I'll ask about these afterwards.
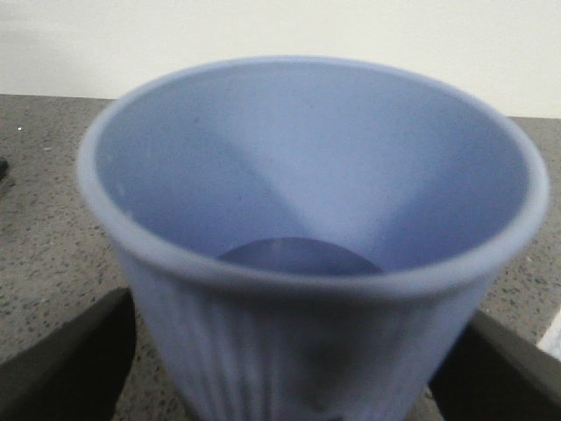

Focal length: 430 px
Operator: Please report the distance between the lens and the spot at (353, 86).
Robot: 11.3 centimeters.
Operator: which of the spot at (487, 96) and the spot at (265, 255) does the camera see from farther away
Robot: The spot at (487, 96).
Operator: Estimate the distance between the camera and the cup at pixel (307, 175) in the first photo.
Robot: 12.3 centimeters.
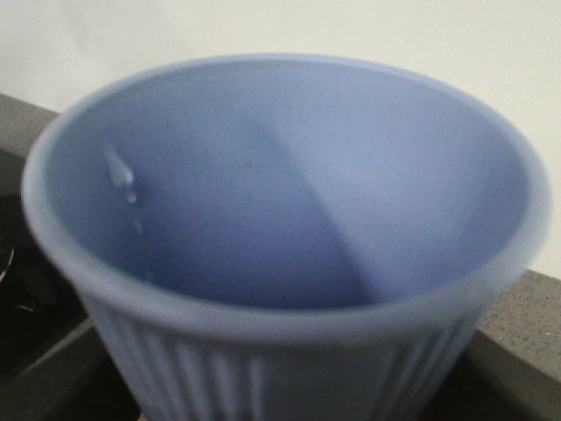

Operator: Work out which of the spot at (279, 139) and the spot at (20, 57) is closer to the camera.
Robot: The spot at (279, 139).
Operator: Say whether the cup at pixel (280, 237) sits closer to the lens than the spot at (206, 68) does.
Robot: No.
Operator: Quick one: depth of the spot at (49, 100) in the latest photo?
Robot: 56.8 centimeters.
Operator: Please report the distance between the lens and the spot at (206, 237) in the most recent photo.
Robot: 12.3 centimeters.
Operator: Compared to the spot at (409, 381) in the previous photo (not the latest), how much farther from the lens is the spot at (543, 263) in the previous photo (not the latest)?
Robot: 14.2 centimeters.
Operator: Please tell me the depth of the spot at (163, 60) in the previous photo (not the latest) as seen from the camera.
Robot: 32.9 centimeters.
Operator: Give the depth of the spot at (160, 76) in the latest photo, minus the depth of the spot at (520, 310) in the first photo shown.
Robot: -9.2 centimeters.
